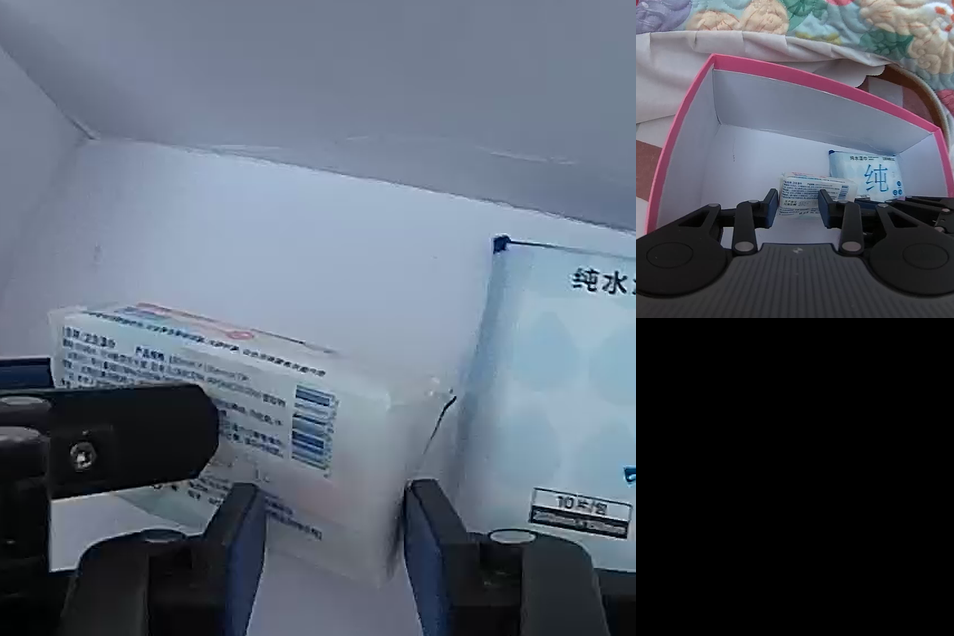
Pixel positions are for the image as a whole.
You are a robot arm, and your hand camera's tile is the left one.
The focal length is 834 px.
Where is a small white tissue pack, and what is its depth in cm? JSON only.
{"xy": [244, 391], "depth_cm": 14.3}
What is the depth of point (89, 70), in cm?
23.4
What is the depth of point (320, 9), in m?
0.171
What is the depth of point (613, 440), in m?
0.174
